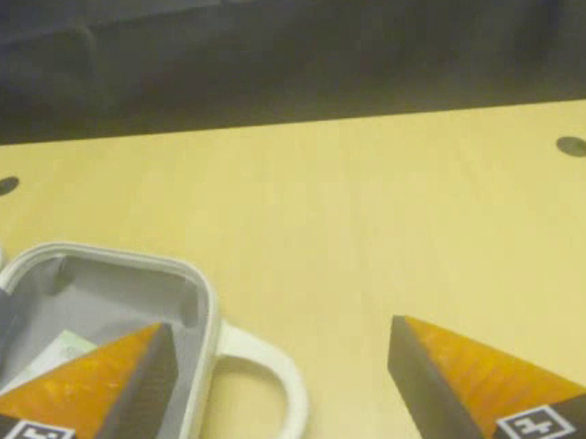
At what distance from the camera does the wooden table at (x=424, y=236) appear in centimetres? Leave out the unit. 44.5
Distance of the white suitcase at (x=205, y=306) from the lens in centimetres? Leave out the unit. 33.0
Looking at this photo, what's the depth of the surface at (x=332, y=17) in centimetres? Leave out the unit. 66.7
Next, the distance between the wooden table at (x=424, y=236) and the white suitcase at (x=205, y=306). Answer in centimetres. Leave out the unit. 24.0
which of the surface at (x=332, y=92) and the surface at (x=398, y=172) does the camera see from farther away surface at (x=332, y=92)
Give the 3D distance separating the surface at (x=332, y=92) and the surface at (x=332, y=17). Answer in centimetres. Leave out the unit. 15.7
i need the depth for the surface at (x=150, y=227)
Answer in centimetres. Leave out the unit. 49.9
